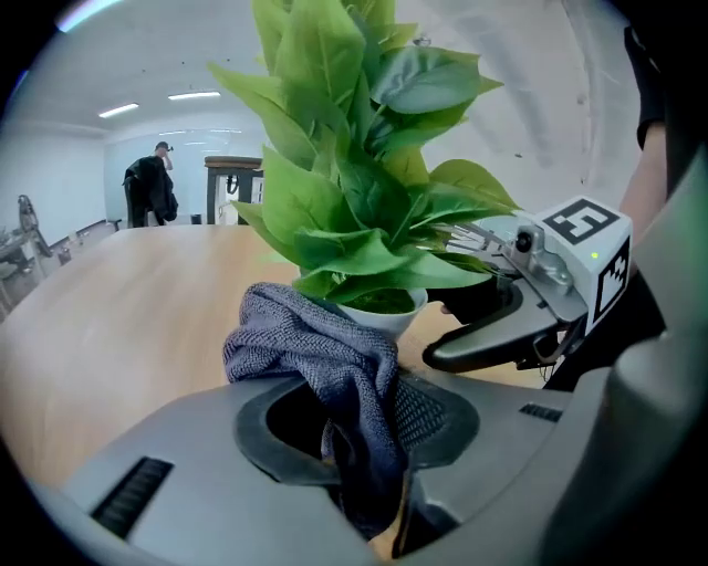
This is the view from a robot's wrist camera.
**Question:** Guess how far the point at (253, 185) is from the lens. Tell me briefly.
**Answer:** Approximately 62.4 cm.

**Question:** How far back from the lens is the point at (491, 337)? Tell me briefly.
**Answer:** It's about 8.2 cm away.

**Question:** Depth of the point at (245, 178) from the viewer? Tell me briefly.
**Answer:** It's about 55.6 cm away.

